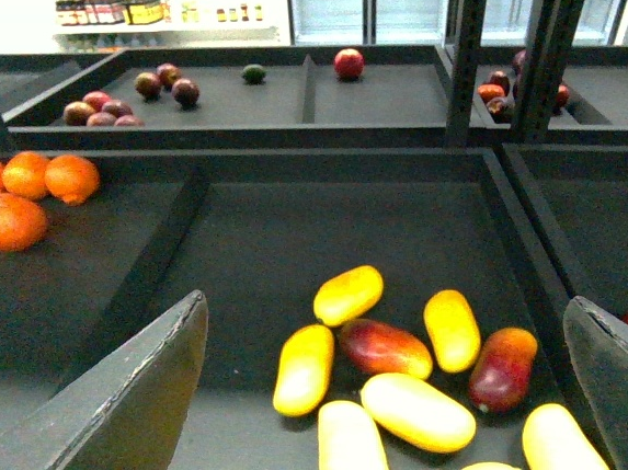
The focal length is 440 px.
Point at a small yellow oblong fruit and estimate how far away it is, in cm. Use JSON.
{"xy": [411, 410], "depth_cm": 45.2}
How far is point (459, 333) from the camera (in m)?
0.540
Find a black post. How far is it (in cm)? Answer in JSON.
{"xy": [555, 29], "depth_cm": 78.2}
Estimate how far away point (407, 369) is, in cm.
50.4
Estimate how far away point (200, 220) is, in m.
0.854
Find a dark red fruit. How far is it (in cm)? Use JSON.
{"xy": [185, 91], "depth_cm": 118.5}
